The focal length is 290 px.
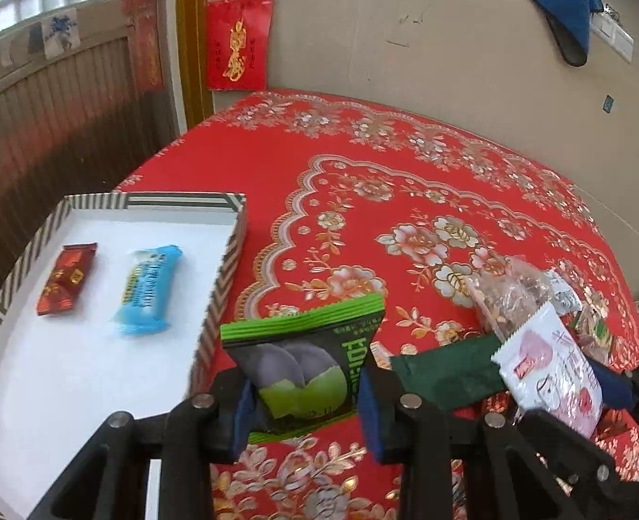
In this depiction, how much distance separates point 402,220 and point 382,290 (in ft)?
0.333

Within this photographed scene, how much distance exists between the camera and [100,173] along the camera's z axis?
0.448 m

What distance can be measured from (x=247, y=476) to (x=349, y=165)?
35.1 centimetres

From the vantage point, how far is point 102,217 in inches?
9.63

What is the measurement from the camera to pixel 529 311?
0.193 m

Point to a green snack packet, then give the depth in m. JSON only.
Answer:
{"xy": [304, 366], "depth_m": 0.093}

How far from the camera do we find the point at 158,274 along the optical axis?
0.617 feet

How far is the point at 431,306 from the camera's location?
22.8 centimetres

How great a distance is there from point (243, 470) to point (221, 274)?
0.415 feet

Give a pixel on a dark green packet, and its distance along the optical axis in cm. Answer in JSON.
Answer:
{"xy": [445, 376], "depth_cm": 17.2}

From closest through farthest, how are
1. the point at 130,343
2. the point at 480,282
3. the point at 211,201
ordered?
the point at 130,343, the point at 480,282, the point at 211,201

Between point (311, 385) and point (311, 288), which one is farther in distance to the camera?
point (311, 288)

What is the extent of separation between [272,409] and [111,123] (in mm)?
631

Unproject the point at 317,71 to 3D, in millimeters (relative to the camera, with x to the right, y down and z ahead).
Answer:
(1, -438, 564)

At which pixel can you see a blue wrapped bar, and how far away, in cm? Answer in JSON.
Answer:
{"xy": [148, 289], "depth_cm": 17.8}

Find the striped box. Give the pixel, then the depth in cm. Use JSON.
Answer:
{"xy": [225, 271], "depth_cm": 19.3}

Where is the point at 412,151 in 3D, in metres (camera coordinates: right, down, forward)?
(0.149, -0.173, 0.422)

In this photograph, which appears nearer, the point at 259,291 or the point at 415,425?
the point at 415,425

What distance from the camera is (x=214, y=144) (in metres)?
0.377

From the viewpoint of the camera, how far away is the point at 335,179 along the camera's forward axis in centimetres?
33.6

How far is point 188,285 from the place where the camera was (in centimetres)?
21.1

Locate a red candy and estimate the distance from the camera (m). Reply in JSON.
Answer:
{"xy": [69, 279], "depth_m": 0.175}
